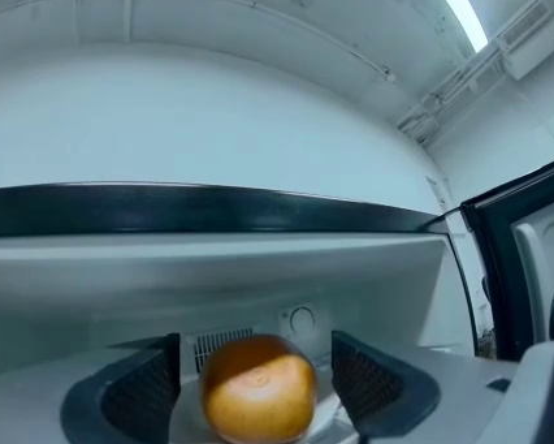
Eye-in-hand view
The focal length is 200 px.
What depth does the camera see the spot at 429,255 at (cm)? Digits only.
18.1

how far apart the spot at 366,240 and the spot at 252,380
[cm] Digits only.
8.6

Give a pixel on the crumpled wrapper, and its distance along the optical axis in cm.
no crumpled wrapper in this image

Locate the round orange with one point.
259,393

